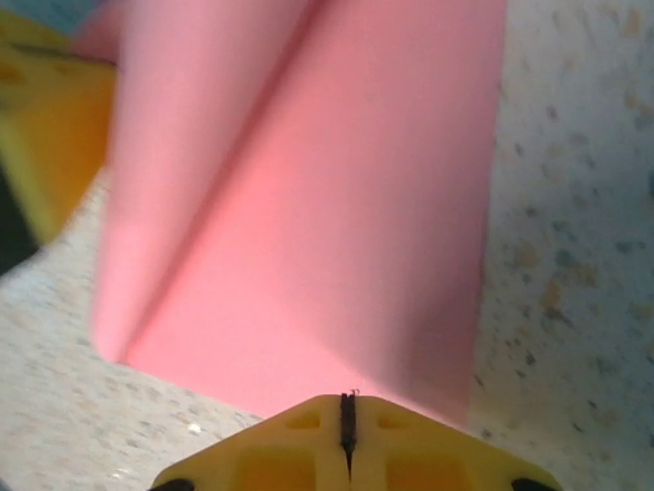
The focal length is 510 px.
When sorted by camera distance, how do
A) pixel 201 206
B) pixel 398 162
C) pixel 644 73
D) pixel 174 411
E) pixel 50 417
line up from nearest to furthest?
pixel 644 73 < pixel 398 162 < pixel 201 206 < pixel 174 411 < pixel 50 417

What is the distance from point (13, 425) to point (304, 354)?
0.216m

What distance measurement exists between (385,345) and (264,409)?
0.152 ft

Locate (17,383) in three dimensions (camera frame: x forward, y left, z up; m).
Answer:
(0.235, 0.140, -0.062)

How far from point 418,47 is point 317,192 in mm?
33

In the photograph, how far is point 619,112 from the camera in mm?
65

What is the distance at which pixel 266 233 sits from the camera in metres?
0.111

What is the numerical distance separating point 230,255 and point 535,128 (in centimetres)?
7.4

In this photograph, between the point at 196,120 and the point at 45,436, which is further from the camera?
the point at 45,436

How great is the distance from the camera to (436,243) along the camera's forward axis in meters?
0.087

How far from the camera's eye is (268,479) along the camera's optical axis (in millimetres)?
73

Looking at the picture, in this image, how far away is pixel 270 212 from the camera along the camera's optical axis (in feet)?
0.356

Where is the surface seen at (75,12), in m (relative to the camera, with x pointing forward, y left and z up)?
(0.128, 0.064, 0.059)

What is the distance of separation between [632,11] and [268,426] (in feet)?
0.248

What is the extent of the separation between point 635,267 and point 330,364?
64mm

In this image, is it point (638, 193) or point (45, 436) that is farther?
point (45, 436)

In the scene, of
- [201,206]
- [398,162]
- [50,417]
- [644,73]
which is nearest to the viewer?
[644,73]

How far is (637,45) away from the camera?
62mm

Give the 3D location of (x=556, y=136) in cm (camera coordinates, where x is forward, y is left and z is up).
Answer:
(7.1, -3.2, 1.5)

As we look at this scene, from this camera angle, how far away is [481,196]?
0.262ft

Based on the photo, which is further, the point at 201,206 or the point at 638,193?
the point at 201,206

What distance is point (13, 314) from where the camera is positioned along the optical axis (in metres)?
0.214

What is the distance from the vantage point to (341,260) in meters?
0.101
